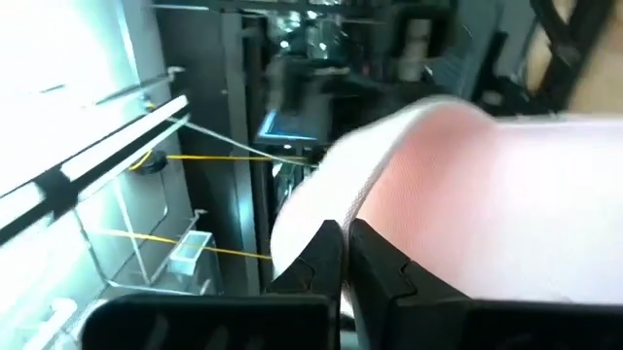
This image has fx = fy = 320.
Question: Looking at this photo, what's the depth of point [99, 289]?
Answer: The range from the camera to point [99, 289] is 261 centimeters.

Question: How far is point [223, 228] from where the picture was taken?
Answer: Seen from the camera, point [223, 228] lies at a depth of 407 centimeters.

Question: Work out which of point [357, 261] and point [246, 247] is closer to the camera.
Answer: Looking at point [357, 261] and point [246, 247], what sits nearer the lens is point [357, 261].

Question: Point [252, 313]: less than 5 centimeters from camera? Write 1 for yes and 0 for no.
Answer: 1

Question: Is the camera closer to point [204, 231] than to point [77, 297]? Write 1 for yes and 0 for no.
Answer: 0

